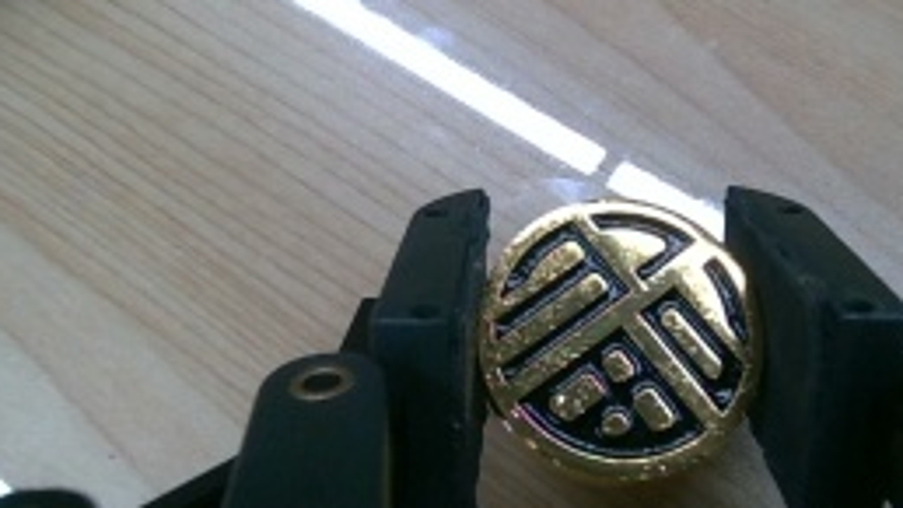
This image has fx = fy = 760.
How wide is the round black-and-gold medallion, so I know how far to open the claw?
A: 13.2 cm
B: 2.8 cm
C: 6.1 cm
B
